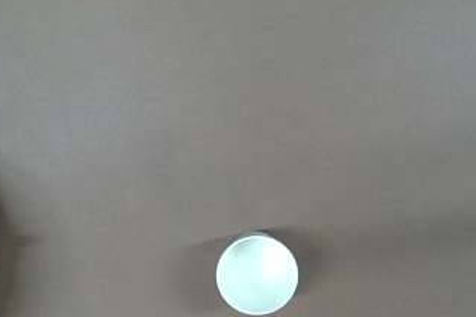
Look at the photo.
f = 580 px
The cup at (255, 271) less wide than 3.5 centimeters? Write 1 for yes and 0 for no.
0
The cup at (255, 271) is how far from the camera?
0.574 meters
